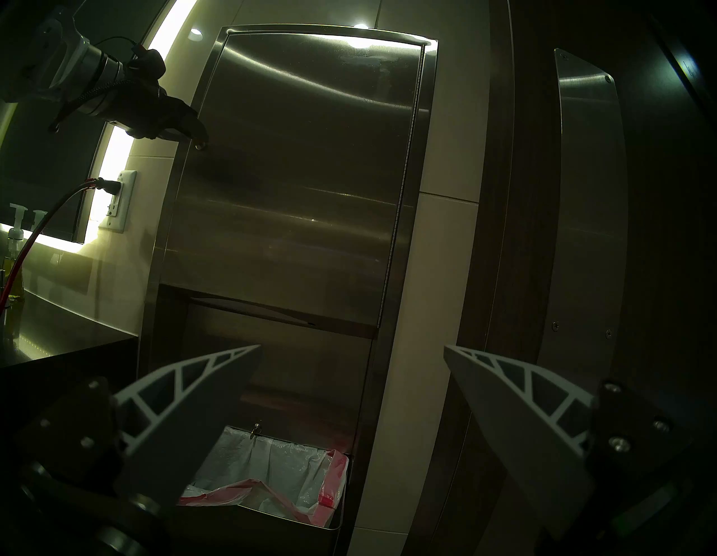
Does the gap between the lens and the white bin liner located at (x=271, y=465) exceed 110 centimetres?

No.

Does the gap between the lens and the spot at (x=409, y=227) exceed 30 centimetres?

Yes.

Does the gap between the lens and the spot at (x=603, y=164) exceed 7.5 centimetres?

Yes.

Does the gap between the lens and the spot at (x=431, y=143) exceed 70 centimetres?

No.

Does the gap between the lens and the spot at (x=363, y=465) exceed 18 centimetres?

Yes.

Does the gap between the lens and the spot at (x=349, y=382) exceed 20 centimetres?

Yes.

